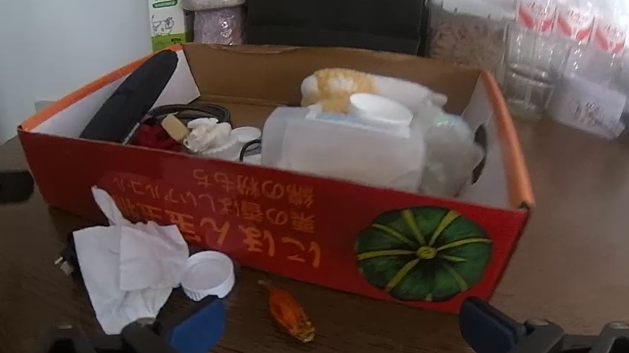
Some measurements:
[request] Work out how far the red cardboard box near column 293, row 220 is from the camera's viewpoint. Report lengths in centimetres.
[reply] 16.5 centimetres
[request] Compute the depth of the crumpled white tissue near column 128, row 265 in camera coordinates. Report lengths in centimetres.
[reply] 15.3 centimetres
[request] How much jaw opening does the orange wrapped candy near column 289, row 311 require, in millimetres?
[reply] 15 millimetres
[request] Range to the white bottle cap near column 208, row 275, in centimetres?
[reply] 18.2 centimetres
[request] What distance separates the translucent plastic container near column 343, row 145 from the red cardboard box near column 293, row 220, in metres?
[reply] 0.050 metres
